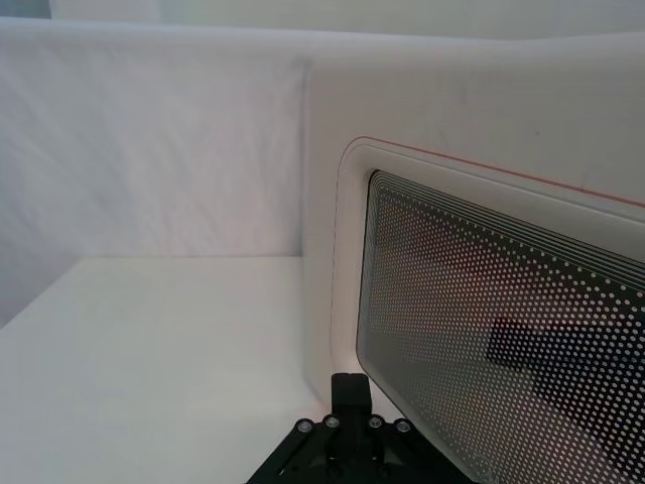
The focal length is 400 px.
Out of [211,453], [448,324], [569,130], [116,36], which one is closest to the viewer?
[569,130]

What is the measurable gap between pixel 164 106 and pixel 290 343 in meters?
0.321

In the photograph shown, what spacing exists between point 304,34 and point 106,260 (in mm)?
394

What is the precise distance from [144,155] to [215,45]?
0.531 feet

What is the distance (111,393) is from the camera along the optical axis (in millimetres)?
336

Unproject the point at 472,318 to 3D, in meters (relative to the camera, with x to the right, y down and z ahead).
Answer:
(0.062, 0.032, 0.168)

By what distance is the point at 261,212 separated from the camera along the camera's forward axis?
555mm

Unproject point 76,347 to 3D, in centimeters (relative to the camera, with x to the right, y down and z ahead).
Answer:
(-24.1, 10.1, 38.2)

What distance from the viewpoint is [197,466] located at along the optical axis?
0.284 m

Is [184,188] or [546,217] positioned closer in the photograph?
[546,217]

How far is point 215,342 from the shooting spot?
1.326 feet

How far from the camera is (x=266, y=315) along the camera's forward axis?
452mm

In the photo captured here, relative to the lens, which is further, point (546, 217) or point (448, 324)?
point (448, 324)

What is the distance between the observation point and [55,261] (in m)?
0.549

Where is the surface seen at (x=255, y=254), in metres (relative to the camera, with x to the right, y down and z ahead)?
(-0.102, 0.018, 0.578)

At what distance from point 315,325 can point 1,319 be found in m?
0.545

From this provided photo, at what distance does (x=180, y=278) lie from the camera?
19.99 inches

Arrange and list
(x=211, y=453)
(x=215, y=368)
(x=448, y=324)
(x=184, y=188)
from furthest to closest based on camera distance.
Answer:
(x=184, y=188), (x=215, y=368), (x=211, y=453), (x=448, y=324)

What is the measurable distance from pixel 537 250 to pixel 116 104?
0.498 metres

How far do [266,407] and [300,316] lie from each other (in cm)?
13.4

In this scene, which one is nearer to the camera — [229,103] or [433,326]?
[433,326]

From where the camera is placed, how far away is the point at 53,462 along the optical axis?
27.9 centimetres

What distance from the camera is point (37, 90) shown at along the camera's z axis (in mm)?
459
